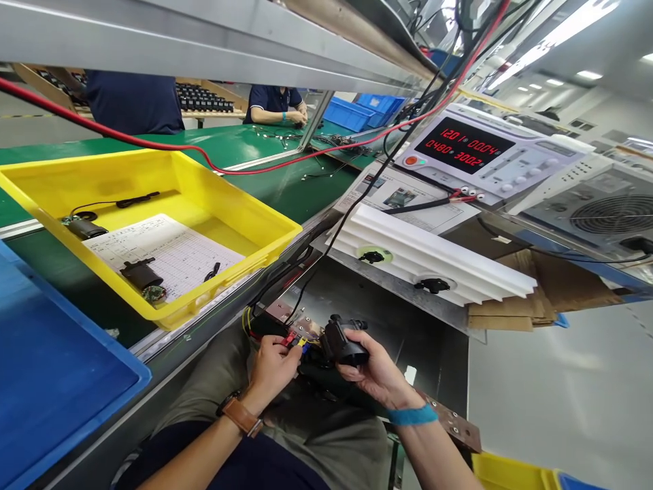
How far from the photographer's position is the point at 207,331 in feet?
3.13

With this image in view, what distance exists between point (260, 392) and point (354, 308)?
0.67m

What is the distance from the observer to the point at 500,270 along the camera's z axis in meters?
0.67

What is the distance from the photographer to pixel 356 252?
714 millimetres

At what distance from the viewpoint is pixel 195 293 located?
0.27 meters

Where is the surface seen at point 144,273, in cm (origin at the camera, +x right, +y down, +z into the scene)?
(-35.8, 7.5, 35.1)

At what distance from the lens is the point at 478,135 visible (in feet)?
1.61

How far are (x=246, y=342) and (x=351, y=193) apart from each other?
68.6cm

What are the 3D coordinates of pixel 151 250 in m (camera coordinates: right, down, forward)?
(-0.410, 0.018, 0.424)

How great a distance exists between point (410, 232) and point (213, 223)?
0.55 meters

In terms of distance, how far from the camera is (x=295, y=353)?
1.264 ft

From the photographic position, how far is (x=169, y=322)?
0.33 metres

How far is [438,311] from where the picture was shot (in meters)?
0.72

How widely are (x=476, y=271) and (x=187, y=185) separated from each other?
2.725 feet

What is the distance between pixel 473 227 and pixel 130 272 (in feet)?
3.31

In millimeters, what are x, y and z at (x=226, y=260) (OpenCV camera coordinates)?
(-250, 51, 494)

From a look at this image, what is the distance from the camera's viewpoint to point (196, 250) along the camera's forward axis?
1.562ft
